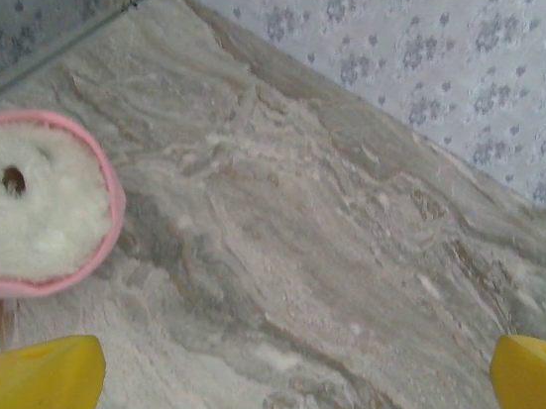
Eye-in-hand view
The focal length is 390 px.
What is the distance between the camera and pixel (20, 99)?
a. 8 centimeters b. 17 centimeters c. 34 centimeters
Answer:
c
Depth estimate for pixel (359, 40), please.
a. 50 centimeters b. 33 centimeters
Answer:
a
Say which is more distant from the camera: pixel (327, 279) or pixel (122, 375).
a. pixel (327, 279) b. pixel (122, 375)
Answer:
a
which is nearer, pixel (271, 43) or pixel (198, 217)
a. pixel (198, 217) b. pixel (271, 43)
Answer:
a
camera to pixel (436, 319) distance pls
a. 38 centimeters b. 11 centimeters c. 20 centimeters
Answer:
a
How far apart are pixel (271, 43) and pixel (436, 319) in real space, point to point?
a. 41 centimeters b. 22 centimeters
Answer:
a
